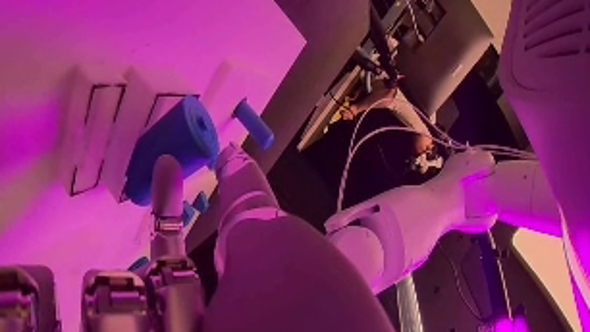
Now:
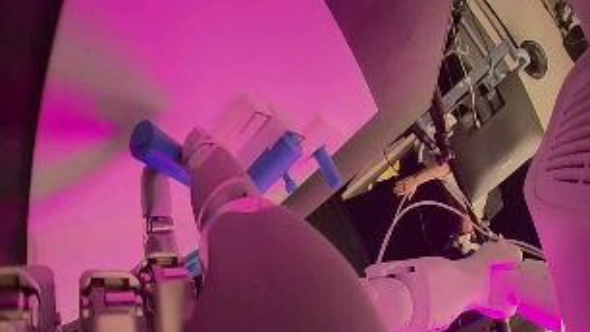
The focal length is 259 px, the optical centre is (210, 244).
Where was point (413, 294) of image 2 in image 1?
[382, 236]
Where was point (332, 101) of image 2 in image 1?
[236, 39]
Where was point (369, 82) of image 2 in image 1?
[283, 5]
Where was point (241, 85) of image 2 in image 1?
[68, 58]
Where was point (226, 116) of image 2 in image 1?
[68, 107]
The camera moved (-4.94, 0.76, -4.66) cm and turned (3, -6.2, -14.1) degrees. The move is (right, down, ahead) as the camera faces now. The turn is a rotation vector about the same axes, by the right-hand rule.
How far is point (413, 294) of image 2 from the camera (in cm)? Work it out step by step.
Same point in image 1: (382, 236)
Lens distortion: too large to triangulate
Depth by eye ≈ 32.5 cm
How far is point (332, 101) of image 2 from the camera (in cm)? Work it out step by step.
Same point in image 1: (236, 39)
Lens distortion: too large to triangulate
Depth by eye ≈ 21.1 cm
